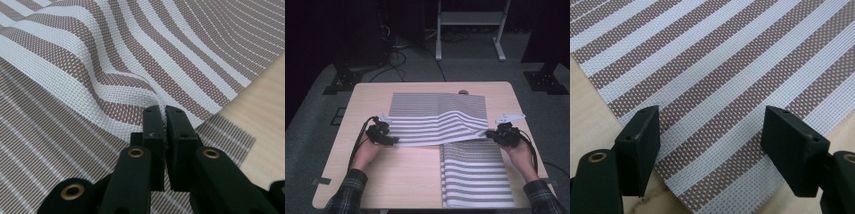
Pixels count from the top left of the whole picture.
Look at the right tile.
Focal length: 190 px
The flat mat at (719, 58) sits 5 in from the camera.
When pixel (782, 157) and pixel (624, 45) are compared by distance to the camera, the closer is pixel (782, 157).
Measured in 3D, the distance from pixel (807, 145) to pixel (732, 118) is 2 in.
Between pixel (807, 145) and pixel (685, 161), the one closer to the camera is pixel (807, 145).
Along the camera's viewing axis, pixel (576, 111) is 4 in out.
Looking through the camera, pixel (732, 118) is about 4 in away.
